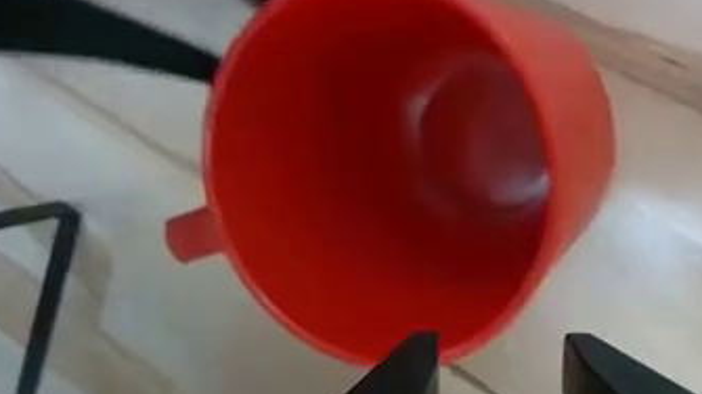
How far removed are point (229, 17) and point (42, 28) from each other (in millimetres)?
130

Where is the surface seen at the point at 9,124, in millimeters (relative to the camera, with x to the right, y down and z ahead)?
(-161, -33, 355)

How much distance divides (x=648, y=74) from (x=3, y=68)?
0.293 metres

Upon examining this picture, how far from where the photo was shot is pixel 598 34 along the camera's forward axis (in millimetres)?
203

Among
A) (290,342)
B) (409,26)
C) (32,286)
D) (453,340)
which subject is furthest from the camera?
(32,286)

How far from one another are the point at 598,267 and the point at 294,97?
0.112m

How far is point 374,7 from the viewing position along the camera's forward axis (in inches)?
6.39

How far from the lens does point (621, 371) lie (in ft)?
0.278

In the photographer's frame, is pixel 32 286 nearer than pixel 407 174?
No

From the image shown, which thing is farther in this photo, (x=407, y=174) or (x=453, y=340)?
(x=407, y=174)

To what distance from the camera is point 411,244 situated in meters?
0.204

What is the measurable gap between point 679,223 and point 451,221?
7.2 cm

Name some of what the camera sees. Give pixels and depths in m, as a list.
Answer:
- red mug (405, 164): 0.221 m

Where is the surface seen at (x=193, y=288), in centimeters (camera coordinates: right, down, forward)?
(-6.8, 4.1, 31.2)

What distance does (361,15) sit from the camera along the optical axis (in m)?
0.168

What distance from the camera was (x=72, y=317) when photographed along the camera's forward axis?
0.358m

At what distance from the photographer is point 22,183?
0.359 metres

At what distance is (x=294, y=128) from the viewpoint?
0.186m
